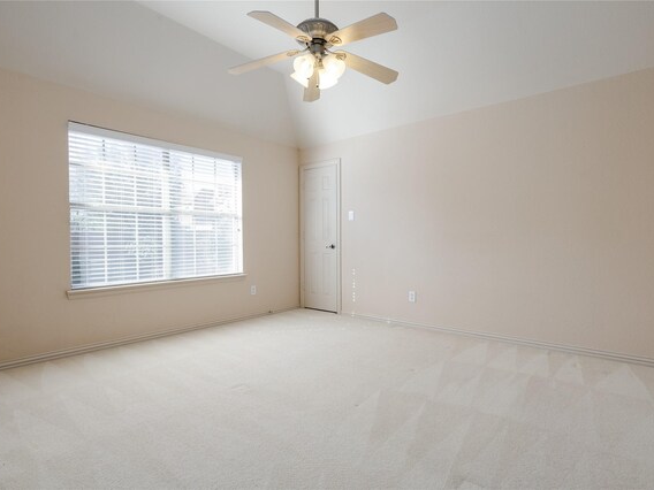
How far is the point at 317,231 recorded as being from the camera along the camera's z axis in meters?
5.35

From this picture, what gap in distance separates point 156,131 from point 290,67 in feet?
5.46

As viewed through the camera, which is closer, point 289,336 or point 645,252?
point 645,252

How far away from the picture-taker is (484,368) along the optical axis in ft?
9.74

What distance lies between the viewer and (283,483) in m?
1.61

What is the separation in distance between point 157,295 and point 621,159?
4.62 meters

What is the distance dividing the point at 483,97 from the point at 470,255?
165cm

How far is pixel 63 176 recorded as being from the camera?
10.7 feet

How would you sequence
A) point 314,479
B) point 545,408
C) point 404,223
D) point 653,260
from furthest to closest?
point 404,223
point 653,260
point 545,408
point 314,479

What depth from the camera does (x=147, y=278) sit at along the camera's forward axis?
155 inches

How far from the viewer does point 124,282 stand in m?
3.74

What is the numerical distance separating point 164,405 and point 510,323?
3.21m

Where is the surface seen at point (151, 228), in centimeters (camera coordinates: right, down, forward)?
(-189, -18, 393)

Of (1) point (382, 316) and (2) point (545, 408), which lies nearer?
(2) point (545, 408)

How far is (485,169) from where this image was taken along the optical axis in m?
3.78

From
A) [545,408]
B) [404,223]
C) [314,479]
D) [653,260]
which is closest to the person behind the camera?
[314,479]

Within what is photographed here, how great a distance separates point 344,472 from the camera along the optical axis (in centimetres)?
169

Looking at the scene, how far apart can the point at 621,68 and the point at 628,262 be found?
164 centimetres

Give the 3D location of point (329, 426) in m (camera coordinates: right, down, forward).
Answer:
(0.02, 1.04, 2.08)

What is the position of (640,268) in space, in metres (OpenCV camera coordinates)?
(2.64, 0.20, 3.00)

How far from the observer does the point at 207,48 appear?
366 centimetres

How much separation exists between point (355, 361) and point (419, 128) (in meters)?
2.76
